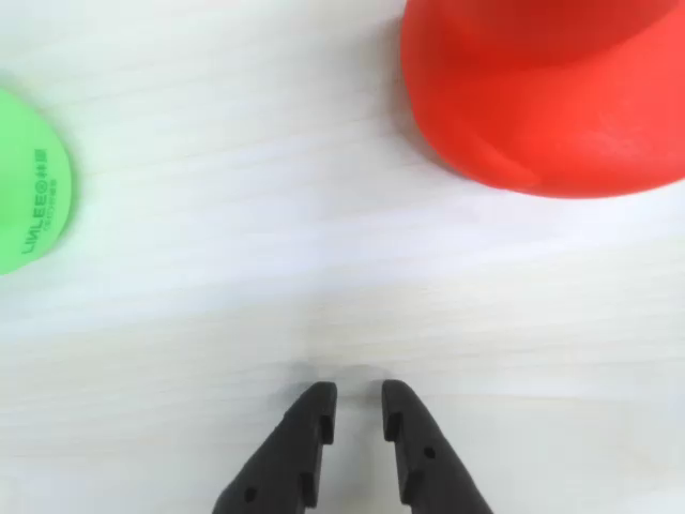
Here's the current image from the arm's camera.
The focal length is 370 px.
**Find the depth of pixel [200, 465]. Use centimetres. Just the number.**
12.5

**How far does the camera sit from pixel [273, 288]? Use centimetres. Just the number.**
12.2

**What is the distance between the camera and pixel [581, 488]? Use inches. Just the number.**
4.3

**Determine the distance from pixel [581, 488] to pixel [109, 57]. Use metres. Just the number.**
0.207

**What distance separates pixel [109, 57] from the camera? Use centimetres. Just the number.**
13.0

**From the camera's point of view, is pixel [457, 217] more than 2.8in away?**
yes

